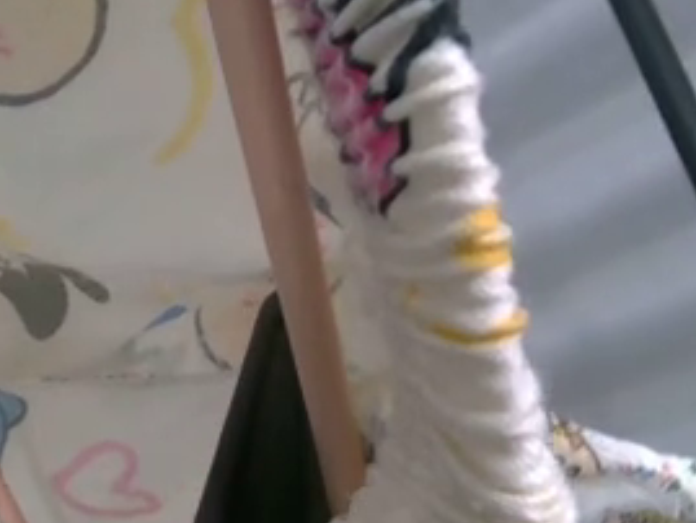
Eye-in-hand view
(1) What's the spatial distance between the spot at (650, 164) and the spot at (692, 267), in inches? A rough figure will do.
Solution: approx. 6 in
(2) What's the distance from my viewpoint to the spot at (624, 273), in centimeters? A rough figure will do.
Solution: approx. 114 cm
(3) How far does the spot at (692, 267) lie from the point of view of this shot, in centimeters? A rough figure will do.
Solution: approx. 108 cm
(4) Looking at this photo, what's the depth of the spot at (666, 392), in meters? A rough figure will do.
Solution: approx. 1.09 m
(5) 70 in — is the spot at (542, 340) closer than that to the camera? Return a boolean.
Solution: true
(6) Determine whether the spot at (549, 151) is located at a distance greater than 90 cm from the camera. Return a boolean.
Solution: true
